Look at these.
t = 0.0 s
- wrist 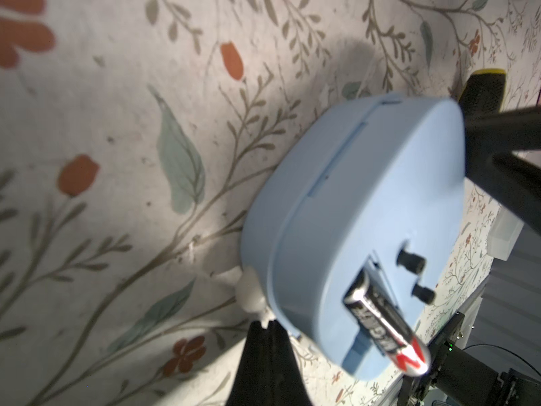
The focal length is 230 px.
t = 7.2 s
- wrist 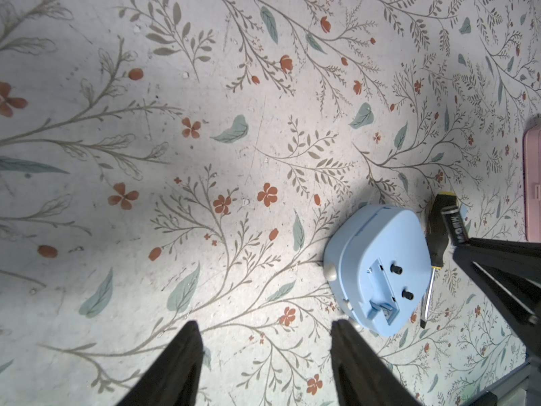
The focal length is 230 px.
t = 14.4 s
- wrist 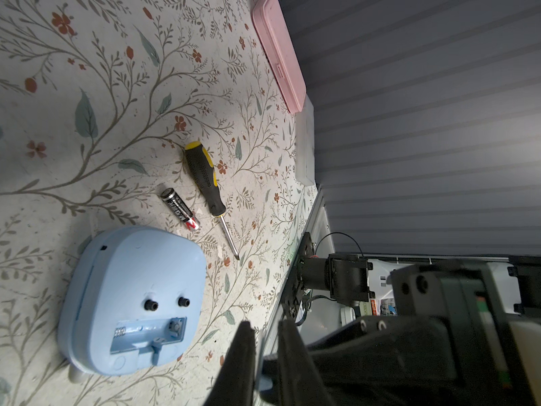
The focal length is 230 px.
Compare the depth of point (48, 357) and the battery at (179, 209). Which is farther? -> battery at (179, 209)
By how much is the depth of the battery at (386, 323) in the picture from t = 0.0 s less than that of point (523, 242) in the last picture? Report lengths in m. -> 0.548
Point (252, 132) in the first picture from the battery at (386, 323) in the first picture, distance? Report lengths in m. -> 0.070
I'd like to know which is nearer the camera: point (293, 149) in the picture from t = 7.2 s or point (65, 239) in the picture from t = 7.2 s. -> point (65, 239) in the picture from t = 7.2 s
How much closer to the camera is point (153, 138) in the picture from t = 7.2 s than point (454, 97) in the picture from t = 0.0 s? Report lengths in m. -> 0.036
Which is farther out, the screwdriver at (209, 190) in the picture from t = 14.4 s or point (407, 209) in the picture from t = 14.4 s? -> point (407, 209) in the picture from t = 14.4 s
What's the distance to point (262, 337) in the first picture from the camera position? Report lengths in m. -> 0.082
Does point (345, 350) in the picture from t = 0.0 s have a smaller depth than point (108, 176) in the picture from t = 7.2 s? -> yes
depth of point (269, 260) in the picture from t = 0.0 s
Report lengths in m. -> 0.070
